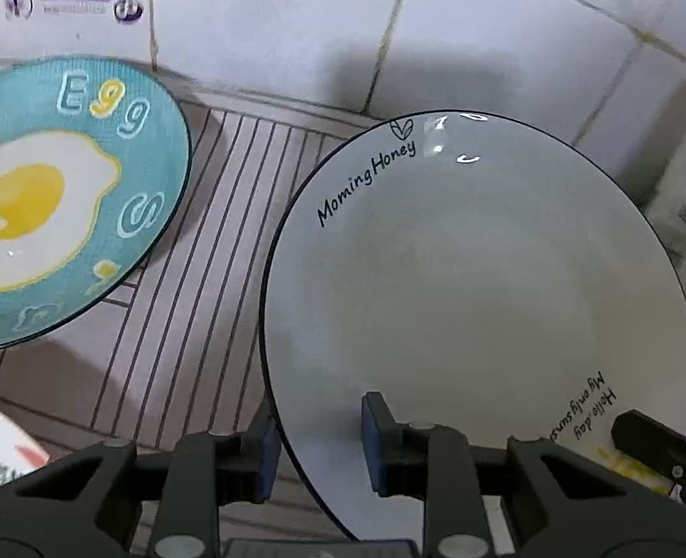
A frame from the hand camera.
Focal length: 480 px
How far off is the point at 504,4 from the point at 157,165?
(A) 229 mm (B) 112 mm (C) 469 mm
A
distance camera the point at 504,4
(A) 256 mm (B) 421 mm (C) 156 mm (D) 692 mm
A
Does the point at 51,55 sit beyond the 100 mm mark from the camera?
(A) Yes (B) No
A
